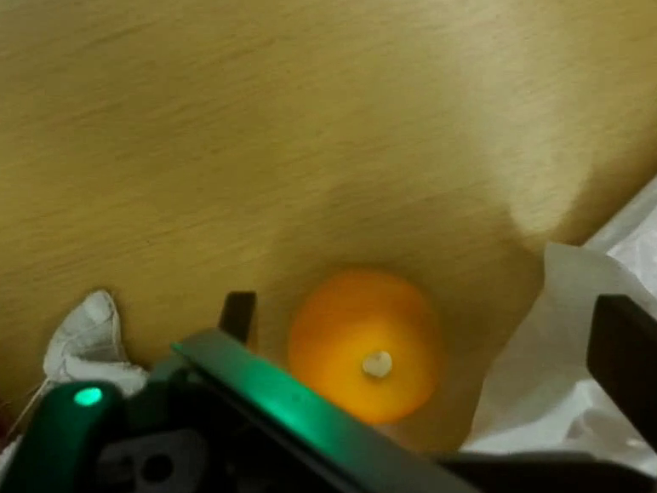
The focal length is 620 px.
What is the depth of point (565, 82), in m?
0.306
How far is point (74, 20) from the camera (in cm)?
28.9
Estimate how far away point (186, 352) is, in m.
0.114
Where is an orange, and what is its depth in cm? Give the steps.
Position in the image: (363, 351)
Edges: (304, 301), (437, 384)
Size in pixels = √((437 - 304)² + (384 - 301)²) = 157 px
Real size ≈ 7.3 cm
Depth = focal length × real size / size in pixels = 620 × 7.3 / 157 = 28.8 cm
